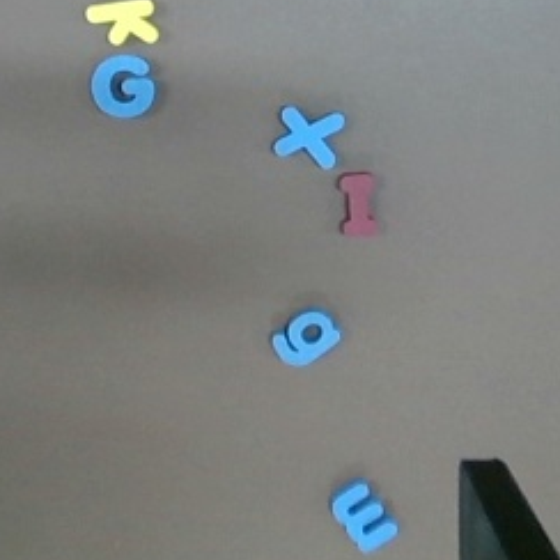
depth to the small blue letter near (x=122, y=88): 457 mm.
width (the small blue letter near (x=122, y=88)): 32 mm.
